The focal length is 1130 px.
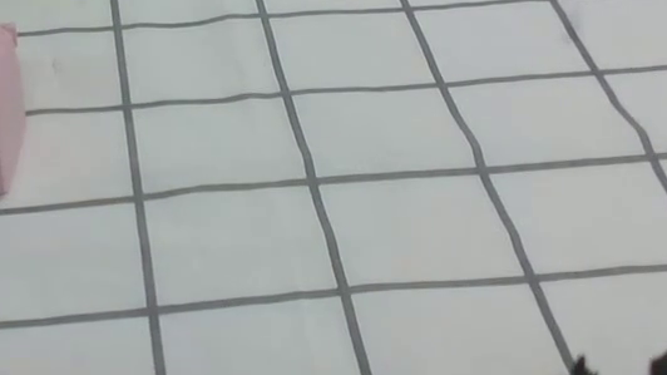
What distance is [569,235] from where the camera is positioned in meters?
0.304

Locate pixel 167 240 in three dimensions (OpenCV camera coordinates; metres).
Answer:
(-0.043, 0.014, 0.292)

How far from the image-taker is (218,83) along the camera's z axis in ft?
1.116

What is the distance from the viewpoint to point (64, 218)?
0.294 m

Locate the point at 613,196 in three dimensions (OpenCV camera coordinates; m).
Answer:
(0.073, 0.002, 0.316)

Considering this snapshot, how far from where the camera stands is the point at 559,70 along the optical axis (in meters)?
0.354

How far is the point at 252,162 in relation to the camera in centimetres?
31.6

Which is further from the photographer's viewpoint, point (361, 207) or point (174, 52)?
point (174, 52)

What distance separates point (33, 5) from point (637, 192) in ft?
0.633

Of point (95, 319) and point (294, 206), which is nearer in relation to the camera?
point (95, 319)

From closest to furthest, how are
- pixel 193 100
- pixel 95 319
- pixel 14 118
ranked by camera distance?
pixel 95 319 → pixel 14 118 → pixel 193 100

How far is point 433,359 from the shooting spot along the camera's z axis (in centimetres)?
27.1

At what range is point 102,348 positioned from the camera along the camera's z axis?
0.868 feet

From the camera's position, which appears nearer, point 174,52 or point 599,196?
point 599,196

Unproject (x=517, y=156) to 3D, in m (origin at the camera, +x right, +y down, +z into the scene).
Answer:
(0.050, -0.009, 0.325)

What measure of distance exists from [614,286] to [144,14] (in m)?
0.168

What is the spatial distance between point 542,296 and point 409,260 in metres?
0.033

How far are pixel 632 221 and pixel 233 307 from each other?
0.354 ft

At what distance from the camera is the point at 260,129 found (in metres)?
0.326

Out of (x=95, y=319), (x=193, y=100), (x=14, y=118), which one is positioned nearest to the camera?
(x=95, y=319)

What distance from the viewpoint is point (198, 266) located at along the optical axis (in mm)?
286

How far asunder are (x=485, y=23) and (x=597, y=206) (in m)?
0.083

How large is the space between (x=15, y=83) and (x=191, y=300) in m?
0.081
